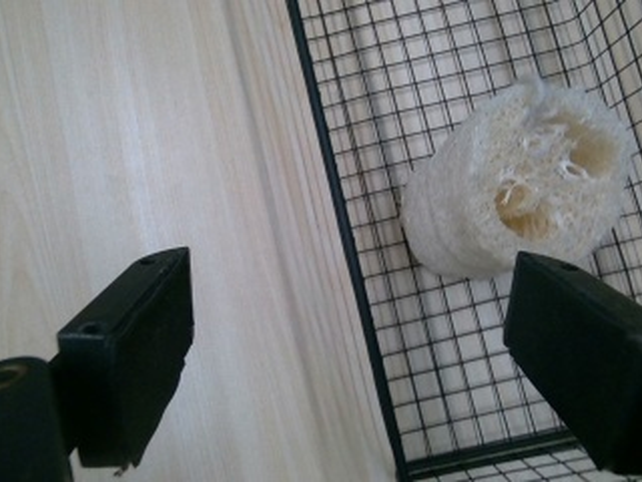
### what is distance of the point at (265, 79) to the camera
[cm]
I'd say 23.4 cm.

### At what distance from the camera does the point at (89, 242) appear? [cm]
I'd say 22.7 cm.

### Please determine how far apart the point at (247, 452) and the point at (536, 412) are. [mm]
Straight line: 144 mm.

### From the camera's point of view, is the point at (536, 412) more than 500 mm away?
Nope.

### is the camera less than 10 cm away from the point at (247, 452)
Nope.

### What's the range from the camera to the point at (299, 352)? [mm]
Maybe 220 mm.

